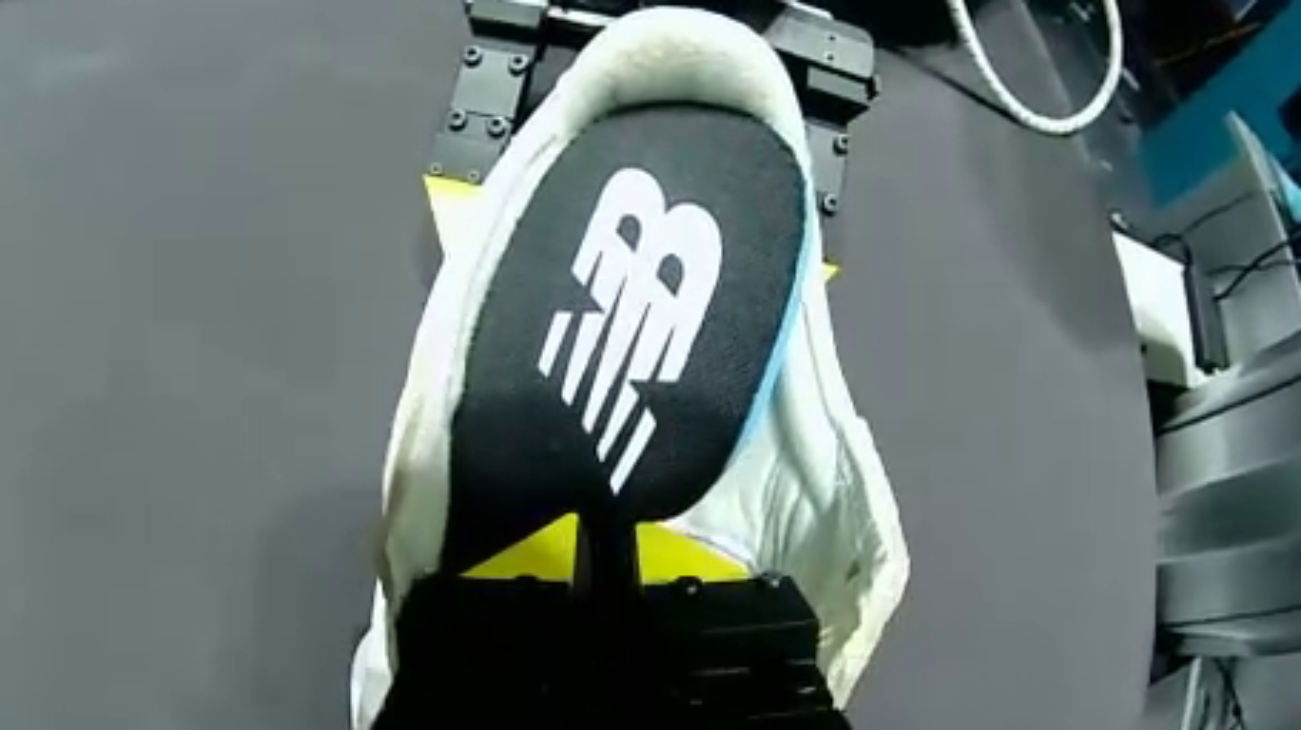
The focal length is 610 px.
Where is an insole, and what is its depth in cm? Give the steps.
Position in the image: (640, 303)
Edge pixels: (481, 313), (769, 385)
Span in pixels = √((769 − 481)² + (385 − 313)²) = 297 px
Physical span ≈ 5.5 cm
Depth = focal length × physical span ÷ span in pixels = 610 × 5.5 ÷ 297 = 11.3 cm
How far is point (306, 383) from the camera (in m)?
0.180
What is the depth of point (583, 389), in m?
0.108
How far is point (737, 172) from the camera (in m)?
0.111
